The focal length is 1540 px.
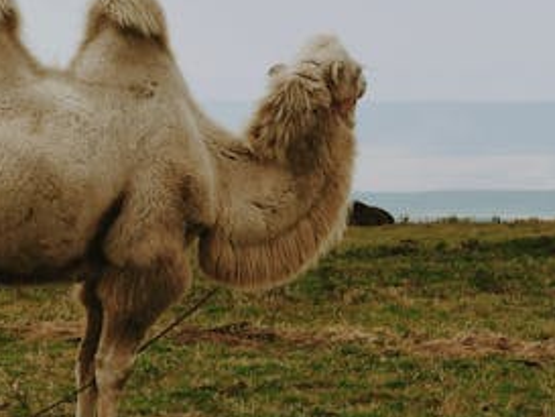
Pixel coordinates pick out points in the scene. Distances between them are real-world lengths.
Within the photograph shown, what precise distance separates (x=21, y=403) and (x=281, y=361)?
3426 mm

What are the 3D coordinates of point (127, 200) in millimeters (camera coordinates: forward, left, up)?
(11006, 1068, 59)

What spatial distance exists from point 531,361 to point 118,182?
7.07m

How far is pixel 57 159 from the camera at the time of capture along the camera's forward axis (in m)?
10.7

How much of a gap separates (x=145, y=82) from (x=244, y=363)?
5883mm

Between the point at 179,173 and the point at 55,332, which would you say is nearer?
the point at 179,173

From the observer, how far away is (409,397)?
574 inches

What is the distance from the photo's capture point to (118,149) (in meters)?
10.9

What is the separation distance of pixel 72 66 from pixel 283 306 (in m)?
10.7

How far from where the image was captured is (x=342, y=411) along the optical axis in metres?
13.9

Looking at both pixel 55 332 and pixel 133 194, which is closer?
pixel 133 194

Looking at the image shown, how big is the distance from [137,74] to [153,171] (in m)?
0.80

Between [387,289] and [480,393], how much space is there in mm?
8715

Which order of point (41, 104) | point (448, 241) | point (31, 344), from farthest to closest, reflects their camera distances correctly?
point (448, 241)
point (31, 344)
point (41, 104)

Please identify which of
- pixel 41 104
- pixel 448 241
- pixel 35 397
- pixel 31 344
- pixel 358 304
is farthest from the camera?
pixel 448 241

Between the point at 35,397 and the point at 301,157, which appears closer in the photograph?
the point at 301,157

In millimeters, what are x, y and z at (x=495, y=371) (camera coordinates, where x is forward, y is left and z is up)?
(15943, -2263, -1693)

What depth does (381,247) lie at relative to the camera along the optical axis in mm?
30782

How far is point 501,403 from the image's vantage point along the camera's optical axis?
46.4 feet

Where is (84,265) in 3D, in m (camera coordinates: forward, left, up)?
(11.21, 1.39, -0.41)

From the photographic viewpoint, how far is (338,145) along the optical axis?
12045 millimetres

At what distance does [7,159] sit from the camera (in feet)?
34.7

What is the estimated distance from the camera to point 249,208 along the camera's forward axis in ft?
38.5
